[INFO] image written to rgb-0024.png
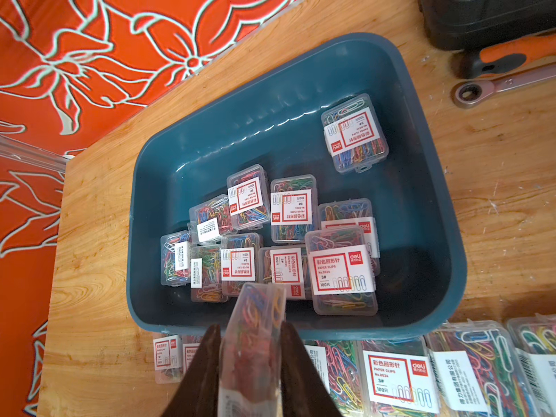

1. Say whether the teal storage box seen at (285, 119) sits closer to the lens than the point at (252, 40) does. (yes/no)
Yes.
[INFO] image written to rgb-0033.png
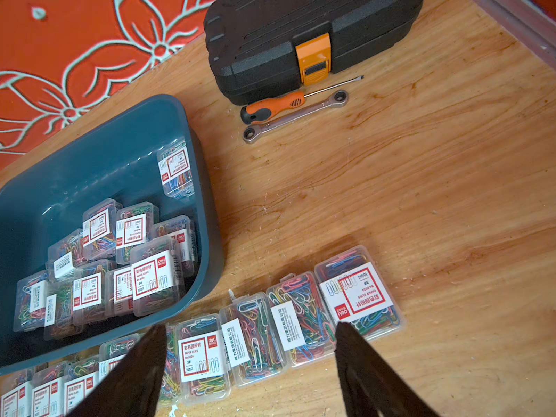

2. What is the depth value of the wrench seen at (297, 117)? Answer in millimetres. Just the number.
301
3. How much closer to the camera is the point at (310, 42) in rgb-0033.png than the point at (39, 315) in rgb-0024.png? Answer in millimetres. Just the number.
246
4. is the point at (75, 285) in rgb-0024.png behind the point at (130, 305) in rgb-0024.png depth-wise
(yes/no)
Yes.
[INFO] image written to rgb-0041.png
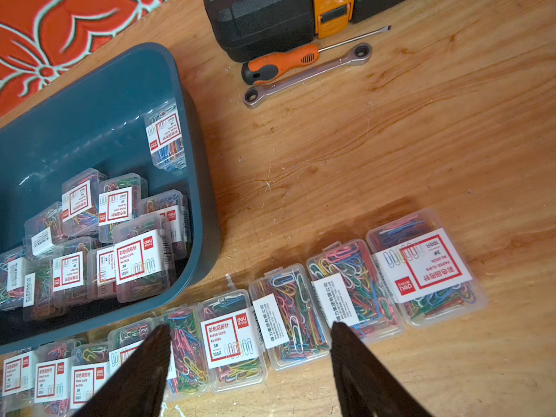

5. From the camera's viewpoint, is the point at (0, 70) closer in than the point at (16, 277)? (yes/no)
No.
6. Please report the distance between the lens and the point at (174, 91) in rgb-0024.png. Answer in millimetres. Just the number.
443
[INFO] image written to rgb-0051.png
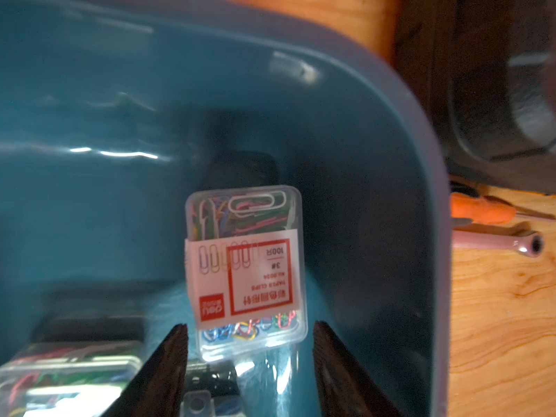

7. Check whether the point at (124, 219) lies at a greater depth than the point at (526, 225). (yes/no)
No.
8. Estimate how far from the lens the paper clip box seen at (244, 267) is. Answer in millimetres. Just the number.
100
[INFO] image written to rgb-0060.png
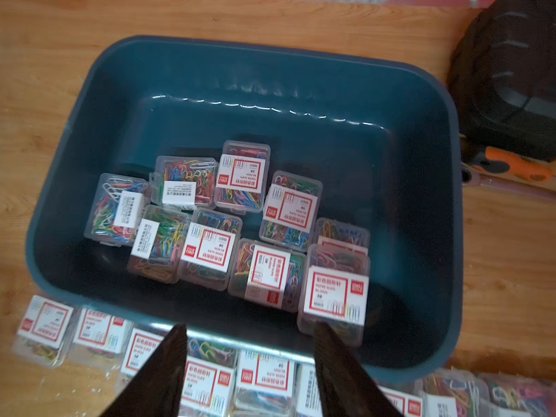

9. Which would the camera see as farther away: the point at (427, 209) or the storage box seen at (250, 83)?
storage box seen at (250, 83)
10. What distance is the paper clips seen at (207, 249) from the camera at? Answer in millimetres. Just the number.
225
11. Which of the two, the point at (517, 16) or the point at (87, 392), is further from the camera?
point at (517, 16)
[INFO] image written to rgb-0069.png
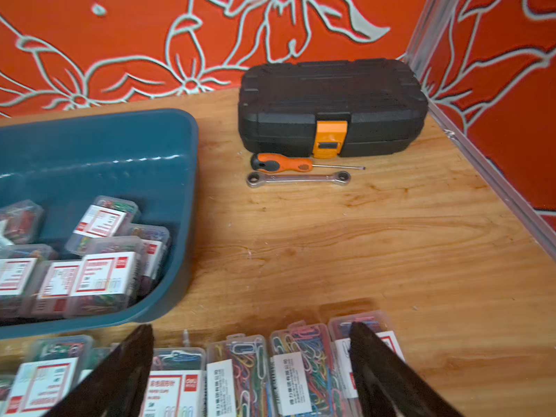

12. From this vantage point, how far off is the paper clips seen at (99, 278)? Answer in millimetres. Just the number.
190
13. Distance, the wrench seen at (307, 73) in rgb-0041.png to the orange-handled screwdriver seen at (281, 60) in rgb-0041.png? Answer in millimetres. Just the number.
31
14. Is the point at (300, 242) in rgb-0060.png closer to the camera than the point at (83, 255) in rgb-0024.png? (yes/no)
Yes.
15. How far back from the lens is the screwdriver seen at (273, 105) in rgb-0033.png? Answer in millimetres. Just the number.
296
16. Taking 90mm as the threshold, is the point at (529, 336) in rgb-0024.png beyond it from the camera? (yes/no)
Yes.
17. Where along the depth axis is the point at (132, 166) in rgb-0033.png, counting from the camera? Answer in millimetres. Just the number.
345
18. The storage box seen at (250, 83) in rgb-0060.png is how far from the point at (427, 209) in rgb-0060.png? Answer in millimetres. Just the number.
214
